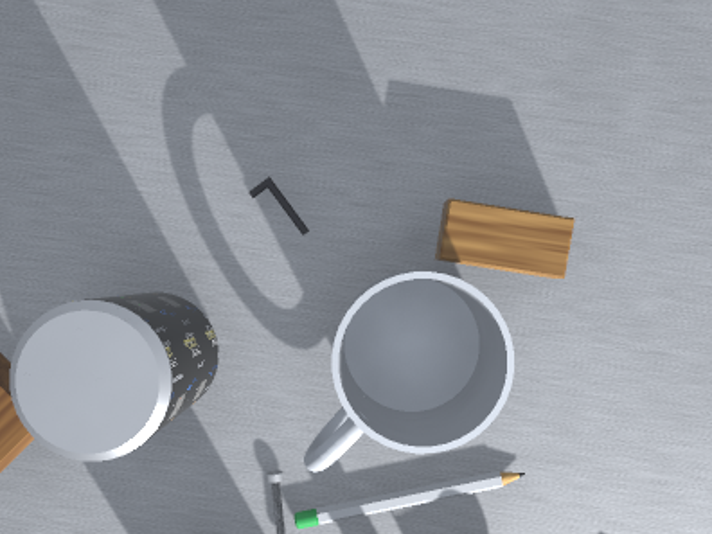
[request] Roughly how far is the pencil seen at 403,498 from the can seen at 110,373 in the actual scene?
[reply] Approx. 0.186 m
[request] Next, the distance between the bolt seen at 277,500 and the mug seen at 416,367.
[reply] Approx. 0.103 m
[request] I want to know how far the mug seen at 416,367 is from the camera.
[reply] Approx. 0.466 m
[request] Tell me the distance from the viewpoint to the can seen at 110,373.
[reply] Approx. 0.349 m
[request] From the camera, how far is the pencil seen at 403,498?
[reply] Approx. 0.461 m
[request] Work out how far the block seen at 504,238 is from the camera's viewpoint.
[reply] Approx. 0.437 m
